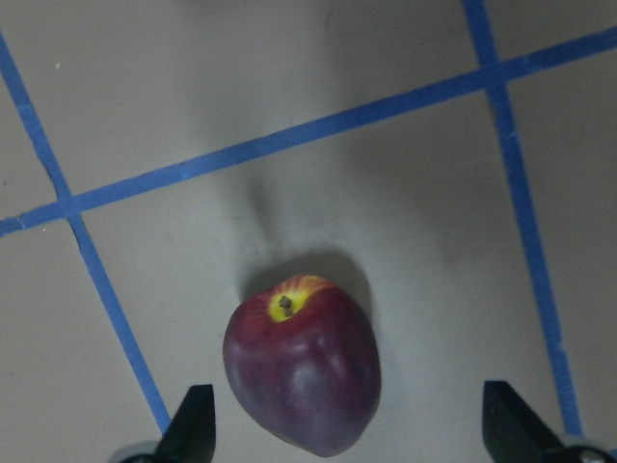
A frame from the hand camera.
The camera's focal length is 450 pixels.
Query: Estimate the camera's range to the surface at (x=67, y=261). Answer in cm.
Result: 25.7 centimetres.
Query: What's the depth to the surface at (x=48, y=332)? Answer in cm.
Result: 26.9 centimetres.
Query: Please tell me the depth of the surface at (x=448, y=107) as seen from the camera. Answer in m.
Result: 0.224 metres.
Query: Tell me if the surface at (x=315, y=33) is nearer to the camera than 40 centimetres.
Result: Yes.
